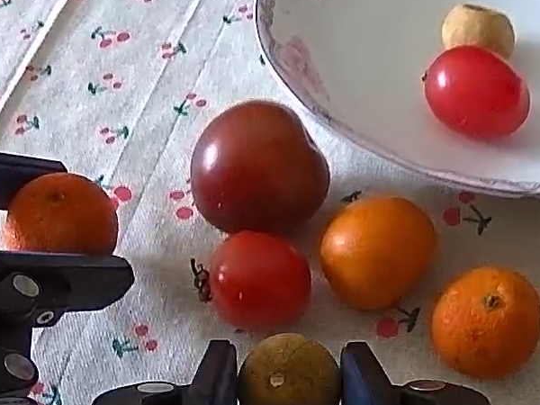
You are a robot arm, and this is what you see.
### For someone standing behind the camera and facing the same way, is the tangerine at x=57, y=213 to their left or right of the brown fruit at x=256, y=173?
left

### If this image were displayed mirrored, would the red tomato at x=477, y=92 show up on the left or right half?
left

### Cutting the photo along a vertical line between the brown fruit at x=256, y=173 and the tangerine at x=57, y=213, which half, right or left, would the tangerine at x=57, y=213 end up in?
left

